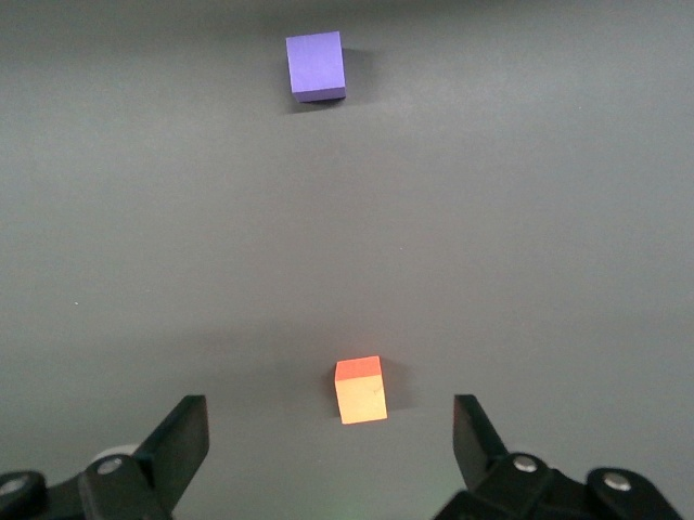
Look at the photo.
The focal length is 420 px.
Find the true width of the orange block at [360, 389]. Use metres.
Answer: 0.064 metres
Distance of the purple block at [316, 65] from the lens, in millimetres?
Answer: 475 millimetres
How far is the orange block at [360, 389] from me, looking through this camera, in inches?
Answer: 21.5 inches
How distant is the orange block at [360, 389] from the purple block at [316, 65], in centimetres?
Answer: 40.0 centimetres
